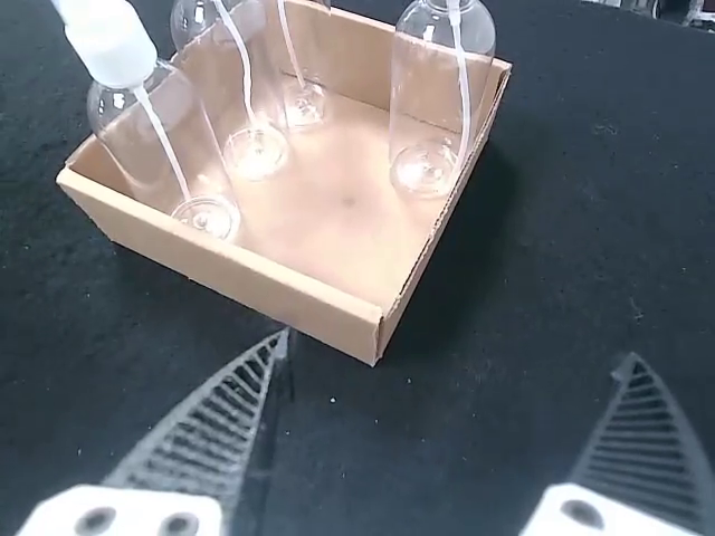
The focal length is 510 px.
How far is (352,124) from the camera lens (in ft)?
0.97

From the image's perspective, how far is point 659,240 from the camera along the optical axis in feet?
0.83

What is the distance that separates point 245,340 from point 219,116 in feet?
0.42

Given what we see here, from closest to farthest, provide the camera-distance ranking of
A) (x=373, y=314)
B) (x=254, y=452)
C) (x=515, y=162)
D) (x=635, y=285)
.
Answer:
(x=373, y=314), (x=254, y=452), (x=635, y=285), (x=515, y=162)

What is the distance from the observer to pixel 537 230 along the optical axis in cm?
25.7

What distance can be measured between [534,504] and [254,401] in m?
0.12

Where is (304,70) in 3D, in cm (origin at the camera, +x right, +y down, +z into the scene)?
(-2.7, -11.2, 29.6)

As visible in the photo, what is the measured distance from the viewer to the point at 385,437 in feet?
0.69

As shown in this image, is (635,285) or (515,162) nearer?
(635,285)

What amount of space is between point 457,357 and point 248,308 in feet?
0.33

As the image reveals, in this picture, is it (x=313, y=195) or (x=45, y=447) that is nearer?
(x=45, y=447)

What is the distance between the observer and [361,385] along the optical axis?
0.22 m

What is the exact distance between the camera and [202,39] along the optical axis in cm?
21.1

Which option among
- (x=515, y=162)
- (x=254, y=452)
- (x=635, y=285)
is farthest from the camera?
(x=515, y=162)

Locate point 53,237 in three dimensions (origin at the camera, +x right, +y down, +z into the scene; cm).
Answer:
(-15.5, -1.3, 26.5)

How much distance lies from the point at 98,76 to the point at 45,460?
15.8 cm

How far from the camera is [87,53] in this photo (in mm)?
159

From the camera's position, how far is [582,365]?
0.22 m

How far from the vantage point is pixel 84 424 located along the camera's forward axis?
0.718 feet

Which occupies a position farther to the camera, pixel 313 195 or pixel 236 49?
pixel 313 195

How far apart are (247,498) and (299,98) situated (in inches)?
8.39

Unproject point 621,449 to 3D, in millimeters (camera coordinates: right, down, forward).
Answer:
(110, 76, 206)

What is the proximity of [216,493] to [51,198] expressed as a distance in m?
0.18
